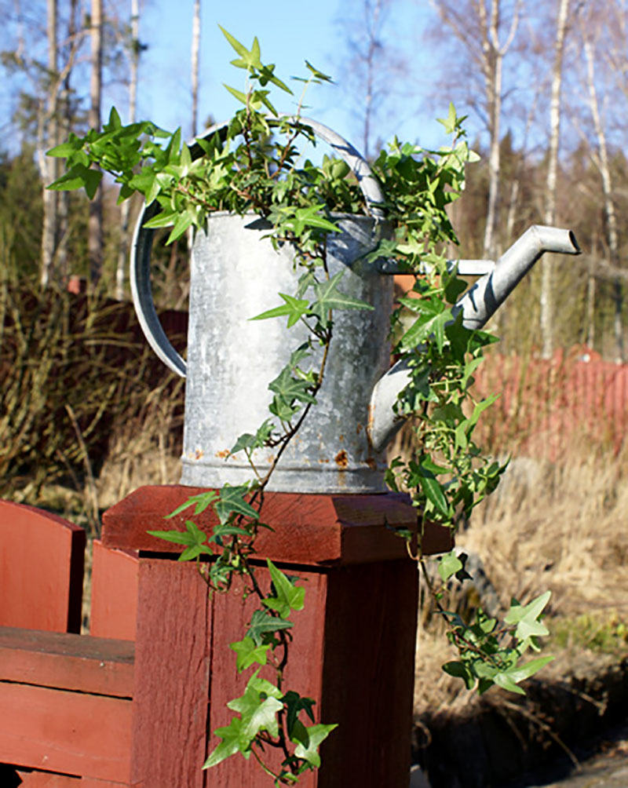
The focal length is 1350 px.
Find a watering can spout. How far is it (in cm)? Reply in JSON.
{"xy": [471, 316], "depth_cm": 125.6}
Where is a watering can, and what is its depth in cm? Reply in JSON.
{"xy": [269, 345], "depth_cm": 128.5}
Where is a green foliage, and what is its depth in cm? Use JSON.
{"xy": [315, 300], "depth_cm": 127.4}
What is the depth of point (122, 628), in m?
1.579
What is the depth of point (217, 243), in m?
1.316
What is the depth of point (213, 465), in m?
1.303
